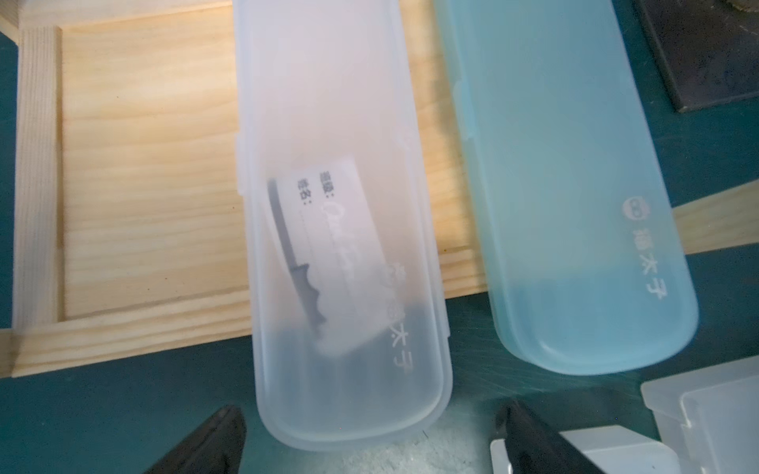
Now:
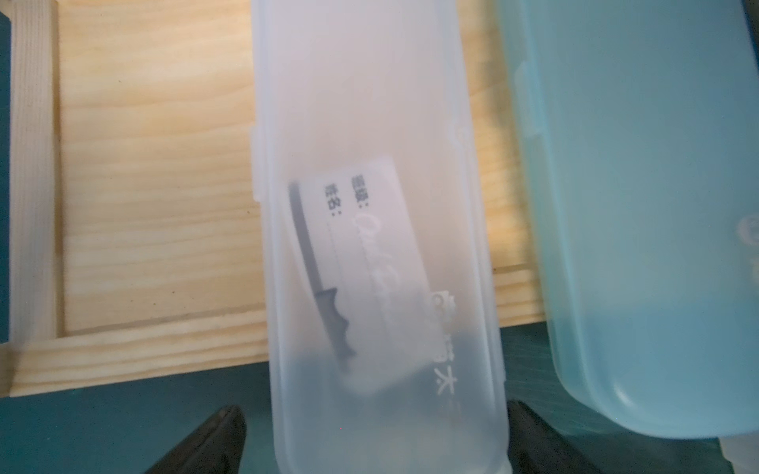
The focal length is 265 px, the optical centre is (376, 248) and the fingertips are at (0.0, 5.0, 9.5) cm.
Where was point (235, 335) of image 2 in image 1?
[222, 312]
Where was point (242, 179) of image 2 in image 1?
[228, 180]
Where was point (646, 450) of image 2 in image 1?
[583, 404]
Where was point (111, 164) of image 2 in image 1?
[110, 169]
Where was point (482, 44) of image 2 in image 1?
[431, 66]
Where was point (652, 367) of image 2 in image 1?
[566, 320]
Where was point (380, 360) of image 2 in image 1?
[346, 324]
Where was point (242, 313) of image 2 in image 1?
[228, 293]
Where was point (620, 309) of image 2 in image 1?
[538, 274]
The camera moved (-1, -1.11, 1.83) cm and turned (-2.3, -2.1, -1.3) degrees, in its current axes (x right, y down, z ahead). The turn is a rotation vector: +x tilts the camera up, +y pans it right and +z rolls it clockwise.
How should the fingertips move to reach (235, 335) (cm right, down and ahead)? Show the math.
Match in image 1: (222, 312)
Lens distortion: small
Without the rotation = (222, 312) rotated by (2.3, 2.1, 1.3) degrees = (235, 296)
Parallax in y = 296 - 335 = -39 px
Pixels from centre = 296 - 248 = 48 px
Depth = (focal length × move down - pixels from centre × move ahead) / parallax = (265 × (-1.11) - 48 × 1.83) / (-39) = (-294.15 - 87.84) / (-39) = -381.99 / (-39) = 9.8 cm
Right of the camera ≈ -5.2 cm
Down from the camera ≈ 3.0 cm
Offset = (right, down, depth) - fingertips = (-5.2, 3.0, 9.8) - (0.0, 5.0, 9.5) = (-5.2, -2.0, 0.3) cm
Between the fingers? no
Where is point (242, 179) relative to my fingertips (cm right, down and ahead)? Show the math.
Match in image 1: (228, 180)
Lens distortion: small
Without the rotation = (228, 180) rotated by (2.3, 2.1, 1.3) degrees = (241, 167)
Parallax in y = 167 - 179 = -12 px
Pixels from centre = 167 - 248 = -81 px
Depth = (focal length × move down - pixels from centre × move ahead) / parallax = (265 × (-1.11) - (-81) × 1.83) / (-12) = (-294.15 - (-148.23)) / (-12) = -145.92 / (-12) = 12.2 cm
Right of the camera ≈ -6.1 cm
Down from the camera ≈ -3.0 cm
Offset = (right, down, depth) - fingertips = (-6.1, -3.0, 12.2) - (0.0, 5.0, 9.5) = (-6.1, -8.0, 2.7) cm
Between the fingers? no
